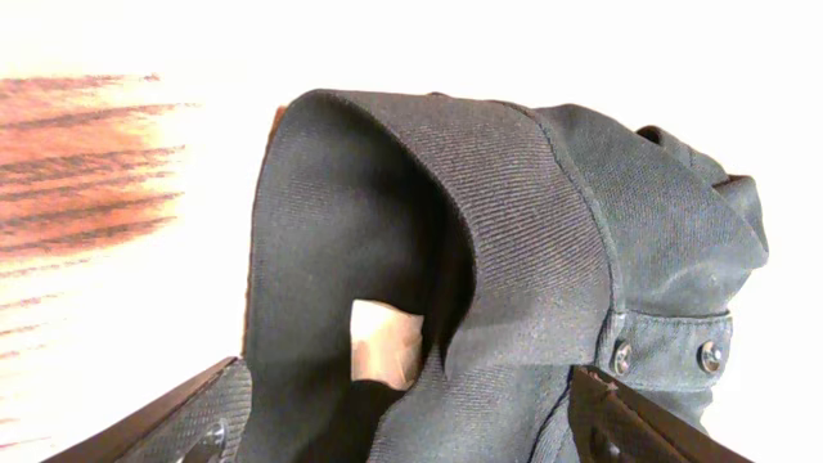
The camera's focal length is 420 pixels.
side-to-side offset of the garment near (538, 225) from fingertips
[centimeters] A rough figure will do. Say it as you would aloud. Right by three centimetres
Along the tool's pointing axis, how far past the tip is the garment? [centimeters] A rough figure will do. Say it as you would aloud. Three centimetres
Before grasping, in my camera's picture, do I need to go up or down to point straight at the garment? Up
